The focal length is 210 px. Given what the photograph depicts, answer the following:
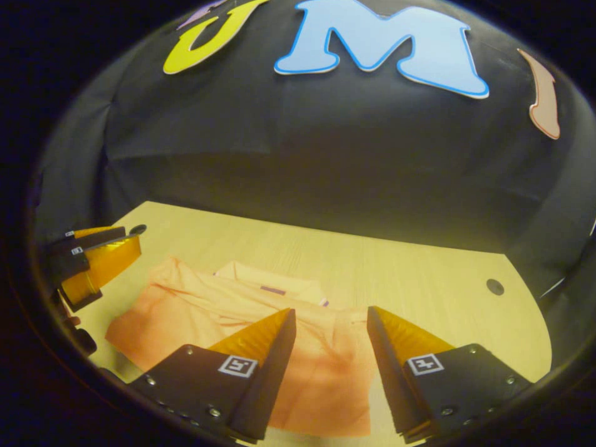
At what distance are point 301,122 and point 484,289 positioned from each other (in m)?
0.485

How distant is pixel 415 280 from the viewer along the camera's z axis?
290 millimetres

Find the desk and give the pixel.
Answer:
(431, 279)

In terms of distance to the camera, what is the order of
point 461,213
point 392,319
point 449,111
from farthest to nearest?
point 461,213 → point 449,111 → point 392,319

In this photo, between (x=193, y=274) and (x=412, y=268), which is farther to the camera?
(x=412, y=268)

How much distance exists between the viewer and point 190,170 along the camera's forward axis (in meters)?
0.398

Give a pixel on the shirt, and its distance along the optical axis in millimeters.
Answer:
(318, 367), 172 millimeters

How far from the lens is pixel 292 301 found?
257mm

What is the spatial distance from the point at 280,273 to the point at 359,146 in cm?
26.5

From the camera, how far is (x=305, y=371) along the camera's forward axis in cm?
16.7

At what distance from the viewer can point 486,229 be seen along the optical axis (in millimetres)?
301

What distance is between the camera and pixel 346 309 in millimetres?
251

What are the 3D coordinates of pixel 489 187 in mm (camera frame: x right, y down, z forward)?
(358, -84, 247)

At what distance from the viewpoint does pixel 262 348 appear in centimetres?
8.4

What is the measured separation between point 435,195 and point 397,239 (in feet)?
0.454

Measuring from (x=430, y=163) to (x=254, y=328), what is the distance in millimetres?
349

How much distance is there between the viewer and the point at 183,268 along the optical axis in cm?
28.8

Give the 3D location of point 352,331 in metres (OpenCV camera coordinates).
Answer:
(0.063, 0.155, 0.213)
